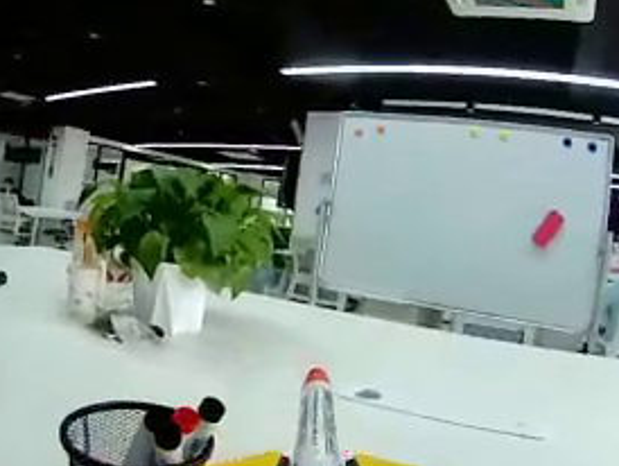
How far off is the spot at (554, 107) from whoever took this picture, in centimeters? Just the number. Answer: 446.4
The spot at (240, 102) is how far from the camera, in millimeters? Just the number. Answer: 5151
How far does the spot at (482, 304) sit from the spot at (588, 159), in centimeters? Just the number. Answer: 54.5
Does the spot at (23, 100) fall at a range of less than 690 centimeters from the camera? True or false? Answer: True.
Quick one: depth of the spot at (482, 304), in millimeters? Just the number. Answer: 1357
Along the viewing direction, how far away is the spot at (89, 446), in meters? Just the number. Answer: 0.251
